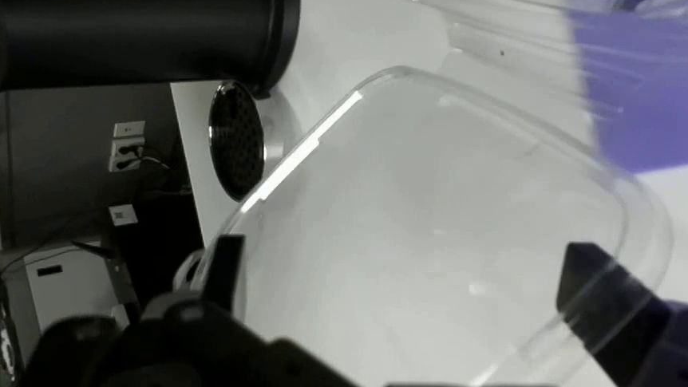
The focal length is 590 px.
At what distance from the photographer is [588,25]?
0.774 ft

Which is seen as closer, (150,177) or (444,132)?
(444,132)

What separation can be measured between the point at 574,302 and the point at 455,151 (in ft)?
0.485

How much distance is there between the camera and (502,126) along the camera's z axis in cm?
28.0

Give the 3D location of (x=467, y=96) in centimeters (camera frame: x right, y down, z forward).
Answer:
(6.0, -4.8, 29.2)

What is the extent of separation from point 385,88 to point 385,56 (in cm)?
2.0

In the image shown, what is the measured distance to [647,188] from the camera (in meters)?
0.229

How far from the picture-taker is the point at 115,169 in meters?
2.168

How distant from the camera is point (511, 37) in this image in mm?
265

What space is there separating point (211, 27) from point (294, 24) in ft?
0.184

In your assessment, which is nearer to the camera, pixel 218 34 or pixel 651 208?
pixel 651 208

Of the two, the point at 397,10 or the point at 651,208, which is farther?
the point at 397,10

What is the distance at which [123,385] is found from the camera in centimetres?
10.6

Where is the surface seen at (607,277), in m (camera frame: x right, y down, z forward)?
(0.062, 0.020, 0.143)

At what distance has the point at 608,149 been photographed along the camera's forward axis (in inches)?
9.39

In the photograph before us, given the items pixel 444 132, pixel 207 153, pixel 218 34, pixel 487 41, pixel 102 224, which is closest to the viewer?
pixel 487 41

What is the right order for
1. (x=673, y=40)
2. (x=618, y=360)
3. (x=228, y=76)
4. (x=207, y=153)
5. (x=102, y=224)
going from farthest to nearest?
(x=102, y=224) → (x=207, y=153) → (x=228, y=76) → (x=673, y=40) → (x=618, y=360)

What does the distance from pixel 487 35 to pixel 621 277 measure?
16.4cm

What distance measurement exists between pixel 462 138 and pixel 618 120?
7.8 cm

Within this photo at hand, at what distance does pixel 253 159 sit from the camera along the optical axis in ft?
1.342

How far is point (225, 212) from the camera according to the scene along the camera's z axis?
0.545 metres

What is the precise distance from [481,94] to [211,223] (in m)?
0.364

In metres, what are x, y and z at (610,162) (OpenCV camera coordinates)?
(0.104, -0.012, 0.239)
